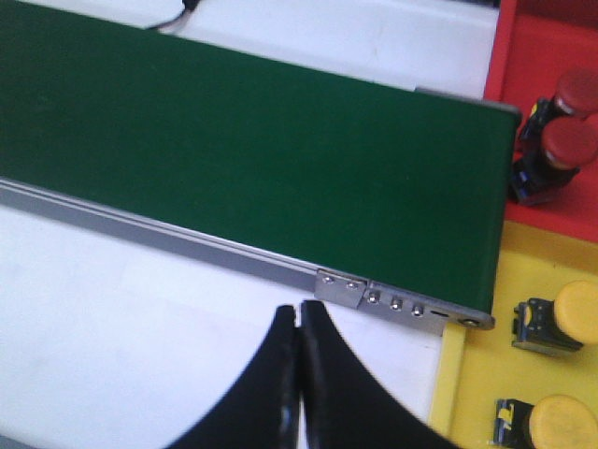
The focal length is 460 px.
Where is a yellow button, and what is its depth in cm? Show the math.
Location: (576, 303)
Opposite edges: (576, 282), (576, 340)
Size in pixels = 340 - 282 = 58 px
Actual size ≈ 3.4 cm
Distance = focal length × actual size / size in pixels = 460 × 3.4 / 58 = 27.0 cm
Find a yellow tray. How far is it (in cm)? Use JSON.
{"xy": [482, 369], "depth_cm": 33.3}
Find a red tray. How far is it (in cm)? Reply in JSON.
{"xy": [545, 37], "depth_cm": 44.7}
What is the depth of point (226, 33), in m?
0.464
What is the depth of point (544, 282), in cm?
35.7
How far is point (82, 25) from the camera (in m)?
0.376
